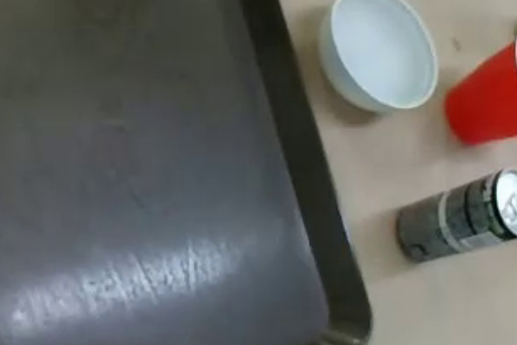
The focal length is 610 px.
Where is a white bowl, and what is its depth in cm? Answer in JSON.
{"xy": [377, 51], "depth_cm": 56.4}
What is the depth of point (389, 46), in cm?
57.1
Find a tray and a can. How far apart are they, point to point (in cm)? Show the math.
Tray: pixel (125, 220), depth: about 38.4 cm
Can: pixel (489, 212), depth: about 46.6 cm
Gap in the image plane: about 25.8 cm
Depth gap = 46.6 - 38.4 = 8.2 cm
Straight-line distance = sqrt(gap in the image plane^2 + depth gap^2) = sqrt(25.8^2 + 8.2^2) = 27.1 cm
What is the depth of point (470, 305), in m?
0.594
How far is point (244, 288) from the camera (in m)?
0.436
